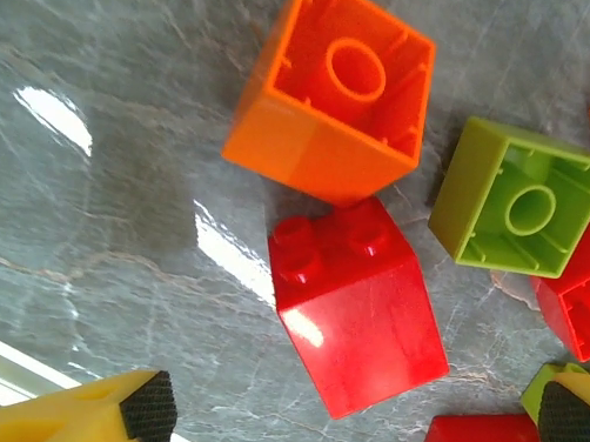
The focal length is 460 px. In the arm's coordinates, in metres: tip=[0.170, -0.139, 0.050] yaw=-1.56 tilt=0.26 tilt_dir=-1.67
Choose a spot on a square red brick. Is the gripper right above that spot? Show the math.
Square red brick: pixel (356, 306)
Going straight down, the gripper lands at: (343, 355)
Error right in the picture ~ 0.003 m
Error up in the picture ~ 0.013 m
Picture right, in the arm's axes = (cos(yaw), sin(yaw)) = (cos(-1.56), sin(-1.56)) = (0.011, -1.000)
Picture up, in the arm's axes = (-sin(yaw), cos(yaw)) = (1.000, 0.011)
Move = error right * picture right + error up * picture up = 0.003 * (0.011, -1.000) + 0.013 * (1.000, 0.011) = (0.013, -0.003) m
New position = tip + move = (0.170, -0.139) + (0.013, -0.003) = (0.183, -0.142) m
Distance to move = sqrt(0.013**2 + (-0.003)**2) = 0.013 m
Lined up (within 0.02 m)? 0.013 < 0.02, so yes
